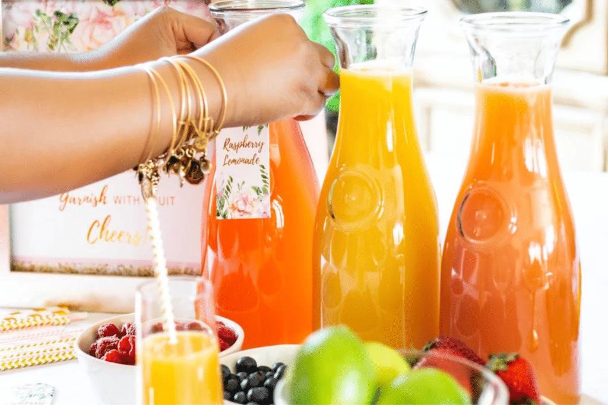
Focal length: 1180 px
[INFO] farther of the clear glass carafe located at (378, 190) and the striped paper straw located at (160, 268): The clear glass carafe
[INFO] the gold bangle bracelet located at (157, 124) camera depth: 872 mm
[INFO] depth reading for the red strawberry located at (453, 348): 824 mm
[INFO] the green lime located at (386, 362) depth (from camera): 757 mm
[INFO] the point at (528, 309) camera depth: 901 mm
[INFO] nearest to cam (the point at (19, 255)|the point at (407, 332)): The point at (407, 332)
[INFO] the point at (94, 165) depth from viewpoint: 866 mm
